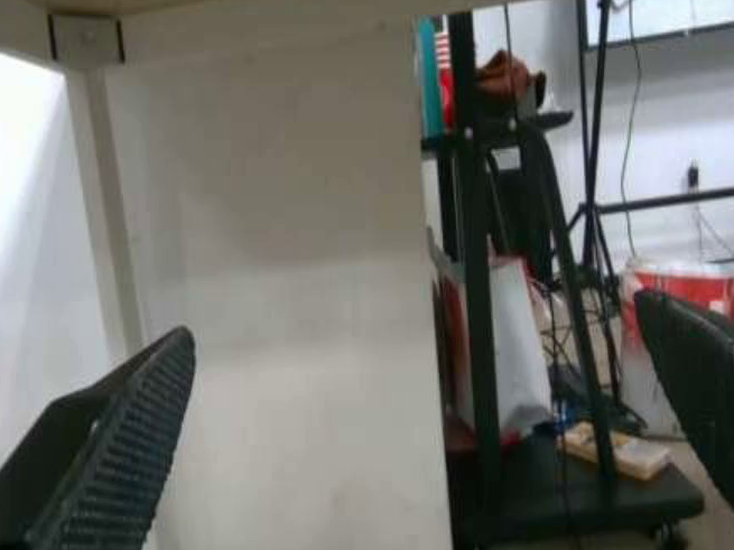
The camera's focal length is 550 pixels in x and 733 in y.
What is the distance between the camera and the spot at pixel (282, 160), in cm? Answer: 83 cm.
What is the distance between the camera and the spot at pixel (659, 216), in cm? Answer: 285 cm.
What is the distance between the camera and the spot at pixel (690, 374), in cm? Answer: 10 cm.
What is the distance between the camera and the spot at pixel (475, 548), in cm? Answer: 97 cm.
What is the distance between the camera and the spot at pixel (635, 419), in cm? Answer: 117 cm.
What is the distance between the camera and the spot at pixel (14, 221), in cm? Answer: 87 cm.
